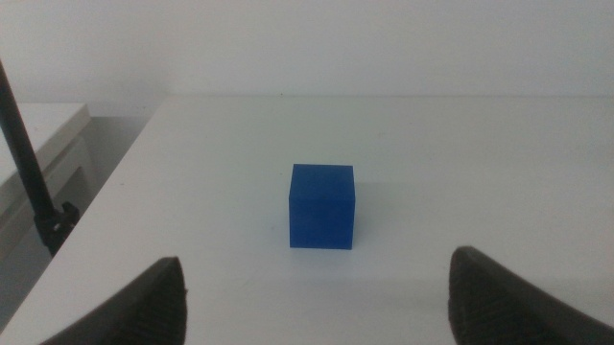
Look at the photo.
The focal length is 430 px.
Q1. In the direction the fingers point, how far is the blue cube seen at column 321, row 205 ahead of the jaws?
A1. about 195 millimetres

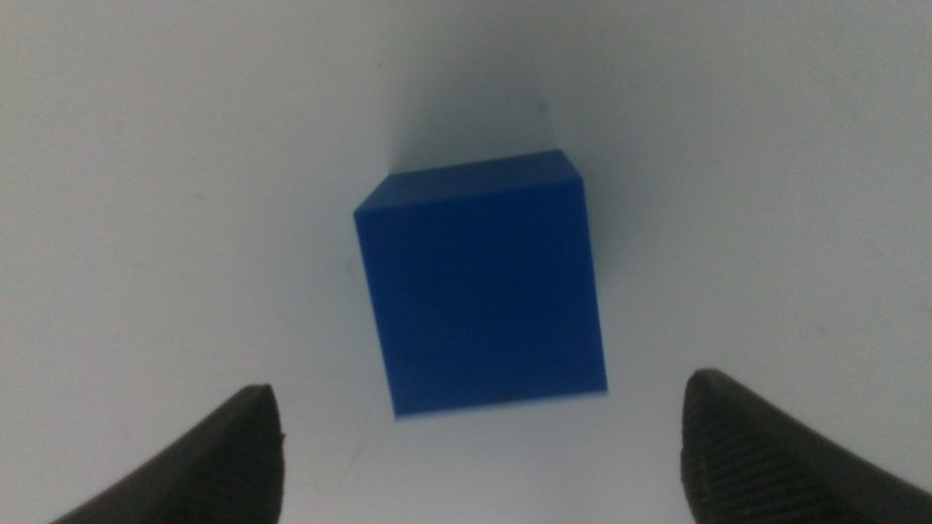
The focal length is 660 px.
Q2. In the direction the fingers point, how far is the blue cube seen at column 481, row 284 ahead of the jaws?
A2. about 33 millimetres

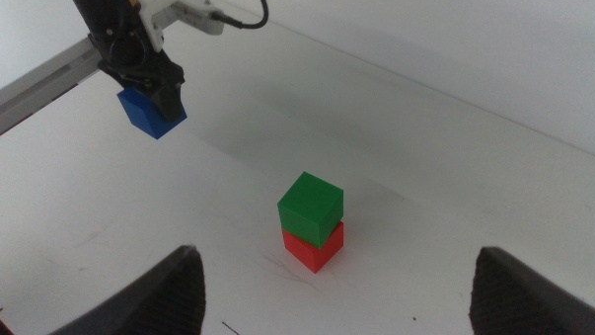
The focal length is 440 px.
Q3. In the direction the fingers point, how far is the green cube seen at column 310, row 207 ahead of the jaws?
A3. about 308 millimetres

